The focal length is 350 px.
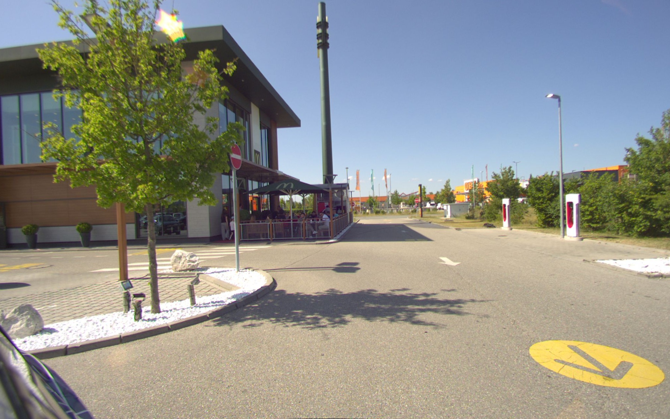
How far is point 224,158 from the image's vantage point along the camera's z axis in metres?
5.32

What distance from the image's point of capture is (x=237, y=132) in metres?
5.49

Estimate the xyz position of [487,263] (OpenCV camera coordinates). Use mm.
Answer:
(3992, 1367, 8822)

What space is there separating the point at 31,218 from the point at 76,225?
2.58 metres

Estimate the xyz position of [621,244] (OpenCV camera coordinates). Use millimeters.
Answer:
(9798, 1172, 11698)

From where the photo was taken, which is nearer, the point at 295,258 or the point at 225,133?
the point at 225,133

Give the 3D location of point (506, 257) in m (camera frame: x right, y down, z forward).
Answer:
(5.09, 1.37, 10.03)

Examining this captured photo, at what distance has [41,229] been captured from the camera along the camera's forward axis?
58.8 ft

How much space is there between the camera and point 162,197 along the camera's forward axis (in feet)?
17.3

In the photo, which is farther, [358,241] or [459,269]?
[358,241]

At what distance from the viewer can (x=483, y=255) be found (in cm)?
1047

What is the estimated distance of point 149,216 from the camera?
16.6 ft

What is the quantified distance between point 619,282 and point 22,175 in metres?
24.4

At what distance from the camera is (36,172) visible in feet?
58.9

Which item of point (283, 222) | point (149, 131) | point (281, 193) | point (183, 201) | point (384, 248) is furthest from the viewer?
point (281, 193)

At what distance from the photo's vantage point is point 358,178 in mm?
76689

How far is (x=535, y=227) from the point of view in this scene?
2184 centimetres

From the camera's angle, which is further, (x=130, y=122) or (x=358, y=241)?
(x=358, y=241)

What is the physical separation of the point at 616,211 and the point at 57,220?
2601cm

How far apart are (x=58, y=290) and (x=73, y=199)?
1246 cm

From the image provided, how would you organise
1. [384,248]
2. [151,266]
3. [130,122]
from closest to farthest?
[130,122] → [151,266] → [384,248]

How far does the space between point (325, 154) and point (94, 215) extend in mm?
19144

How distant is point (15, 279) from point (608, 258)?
1581 cm
